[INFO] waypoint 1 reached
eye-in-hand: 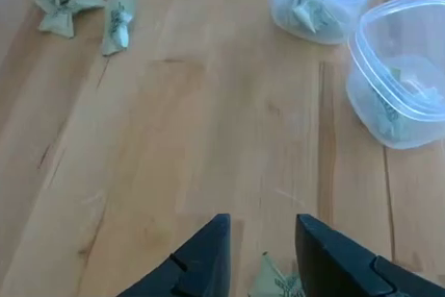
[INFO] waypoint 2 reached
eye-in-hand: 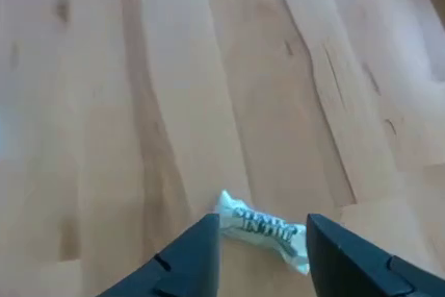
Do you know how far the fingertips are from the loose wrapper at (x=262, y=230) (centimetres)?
approximately 6cm
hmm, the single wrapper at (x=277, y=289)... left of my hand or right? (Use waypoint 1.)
right
